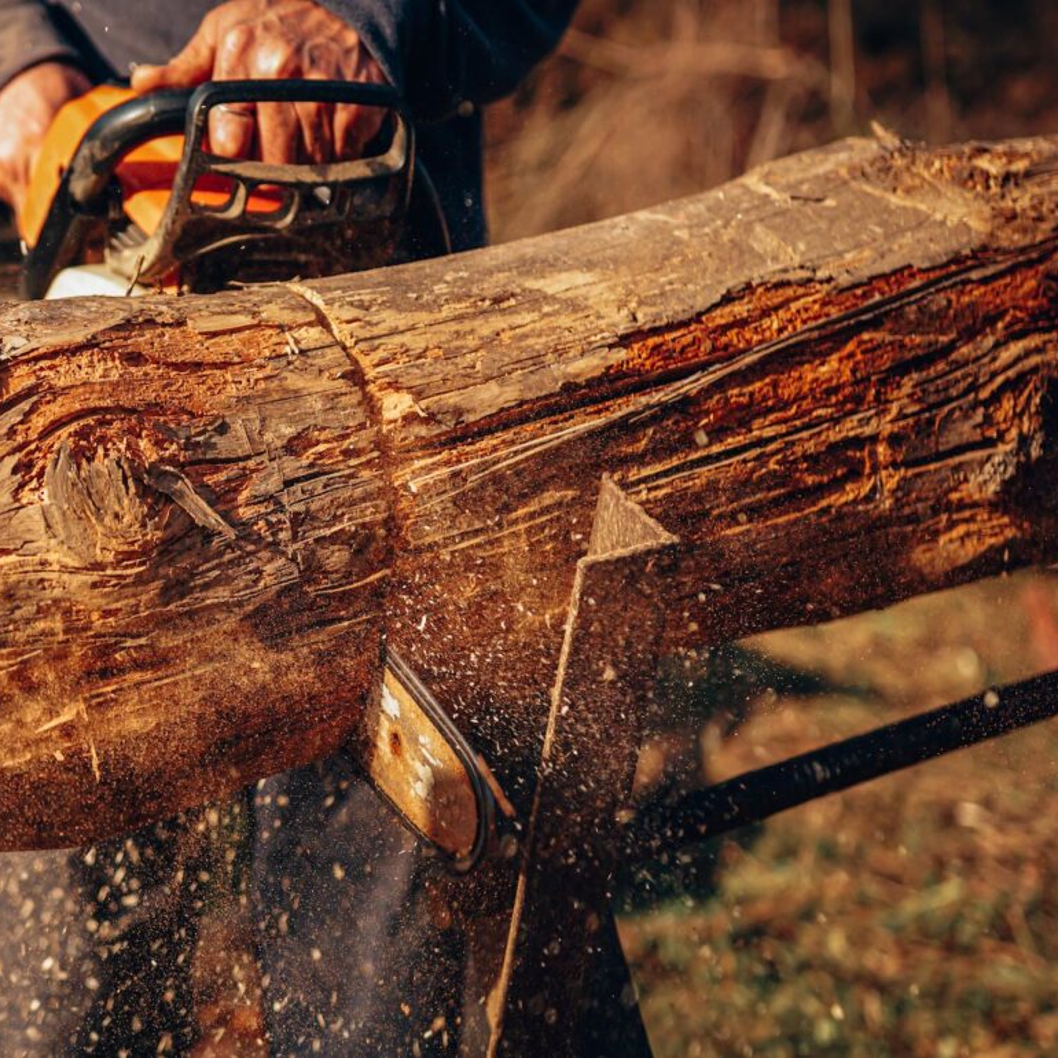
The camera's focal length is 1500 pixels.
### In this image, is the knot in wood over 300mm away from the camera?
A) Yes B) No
A

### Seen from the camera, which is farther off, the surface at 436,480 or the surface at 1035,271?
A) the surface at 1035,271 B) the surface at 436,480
A

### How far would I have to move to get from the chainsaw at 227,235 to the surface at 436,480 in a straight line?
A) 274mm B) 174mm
B

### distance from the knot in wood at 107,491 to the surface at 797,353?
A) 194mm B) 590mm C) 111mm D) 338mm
D

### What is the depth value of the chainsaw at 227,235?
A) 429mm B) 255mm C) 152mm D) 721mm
D

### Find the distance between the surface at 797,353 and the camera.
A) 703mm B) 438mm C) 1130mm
A

